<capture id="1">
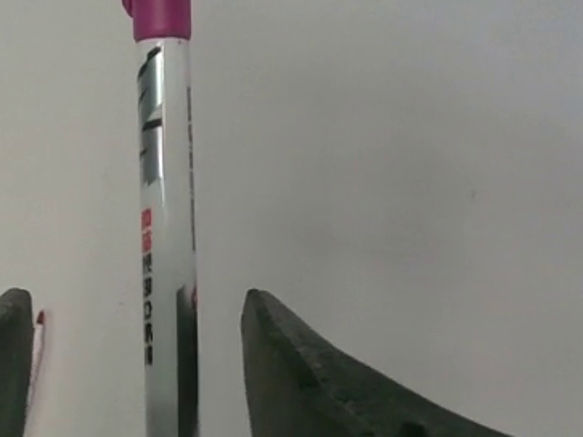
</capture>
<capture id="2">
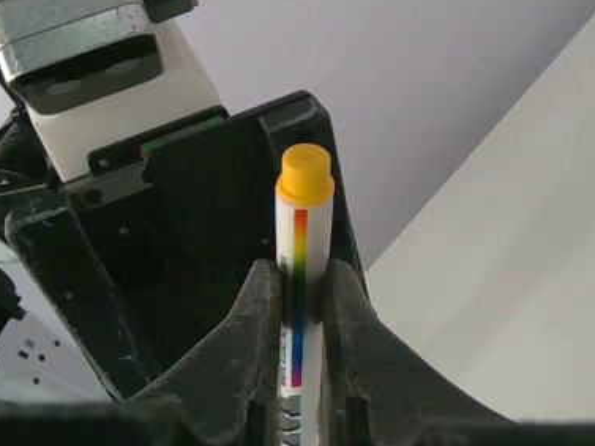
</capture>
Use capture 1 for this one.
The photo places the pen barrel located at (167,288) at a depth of 12.6 centimeters.
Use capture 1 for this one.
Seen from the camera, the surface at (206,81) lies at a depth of 39.1 centimeters.
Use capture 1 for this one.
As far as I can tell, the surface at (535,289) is 57.7 centimeters from the camera.
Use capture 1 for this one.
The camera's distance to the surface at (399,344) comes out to 47.4 centimeters.
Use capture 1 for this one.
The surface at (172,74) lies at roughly 12.7 centimeters from the camera.
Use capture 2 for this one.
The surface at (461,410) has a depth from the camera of 7.5 centimeters.
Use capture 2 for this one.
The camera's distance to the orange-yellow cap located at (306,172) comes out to 11.9 centimeters.
